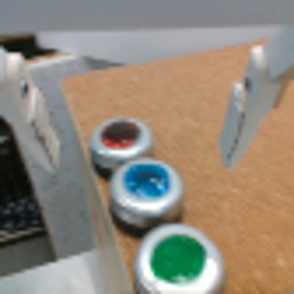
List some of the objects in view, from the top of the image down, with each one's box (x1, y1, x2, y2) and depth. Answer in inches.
- red button: [102, 122, 140, 147]; 15.2 in
- blue button: [126, 164, 172, 200]; 13.3 in
- green button: [150, 234, 206, 284]; 10.9 in

